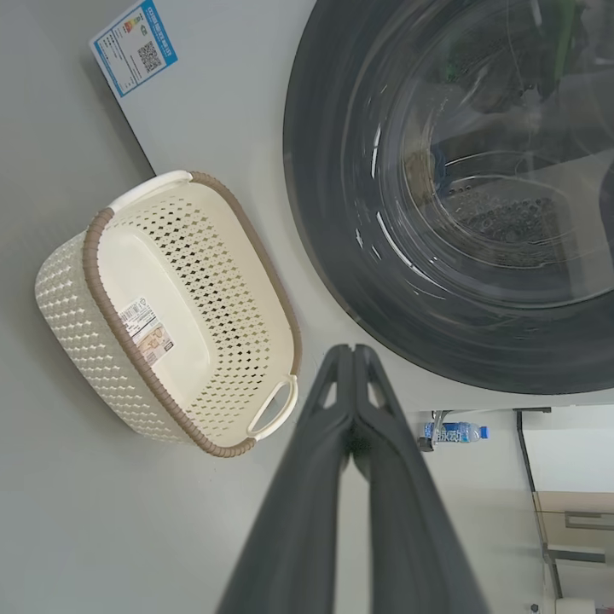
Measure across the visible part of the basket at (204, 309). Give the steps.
True size ≈ 24.0 cm
Opposite edges: (90, 382), (271, 268)
Size in the image = √((271 − 90)² + (382 − 268)²) = 214 px
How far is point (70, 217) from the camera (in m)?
0.469
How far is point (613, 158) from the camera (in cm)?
38.1
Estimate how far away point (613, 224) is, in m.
0.405
